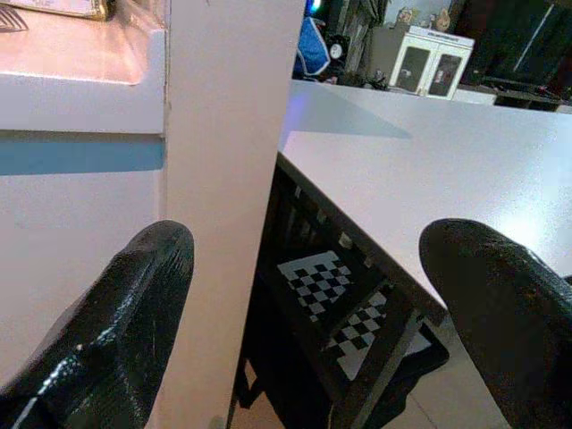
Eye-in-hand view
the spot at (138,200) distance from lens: 30.7 cm.
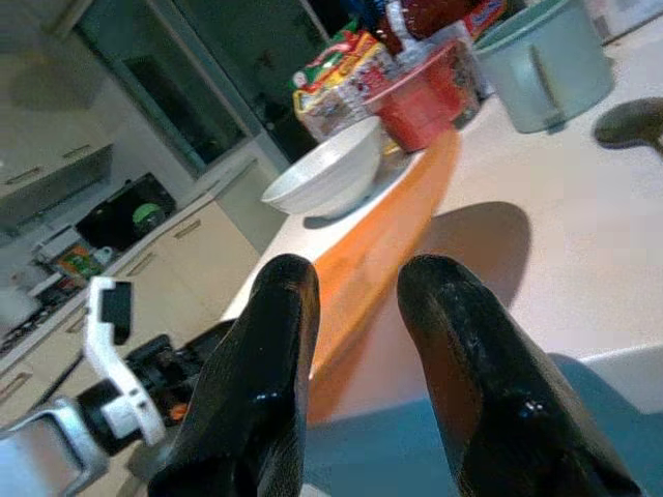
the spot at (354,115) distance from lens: 57.9 cm.
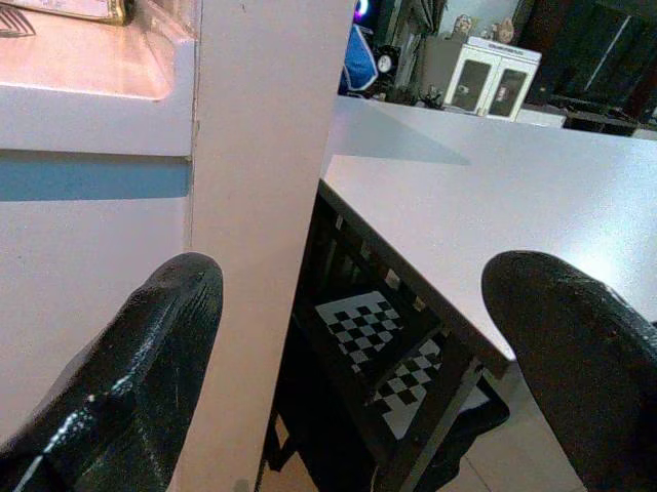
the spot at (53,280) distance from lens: 29.3 cm.
